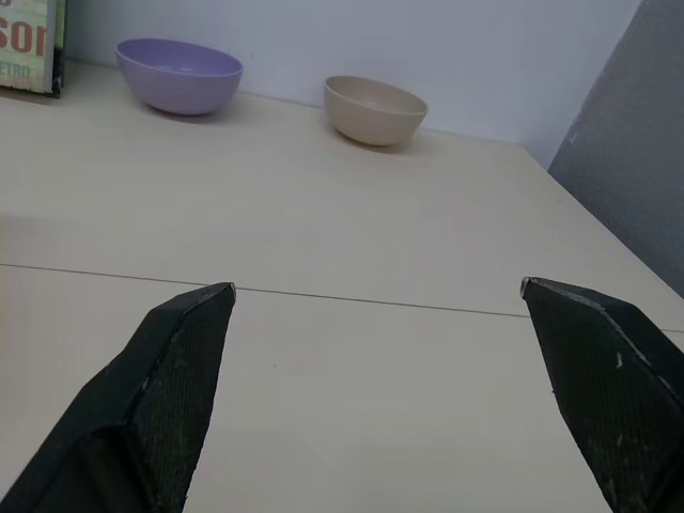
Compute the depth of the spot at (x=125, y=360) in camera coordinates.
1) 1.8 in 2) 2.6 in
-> 2) 2.6 in
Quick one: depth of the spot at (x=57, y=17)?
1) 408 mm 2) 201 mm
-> 1) 408 mm
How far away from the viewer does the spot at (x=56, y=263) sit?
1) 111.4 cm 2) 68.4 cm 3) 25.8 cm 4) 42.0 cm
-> 3) 25.8 cm
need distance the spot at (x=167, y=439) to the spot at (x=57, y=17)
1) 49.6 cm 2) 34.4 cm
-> 1) 49.6 cm
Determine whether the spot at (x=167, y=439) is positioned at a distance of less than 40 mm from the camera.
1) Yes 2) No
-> 2) No
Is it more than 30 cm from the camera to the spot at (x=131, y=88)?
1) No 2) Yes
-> 2) Yes
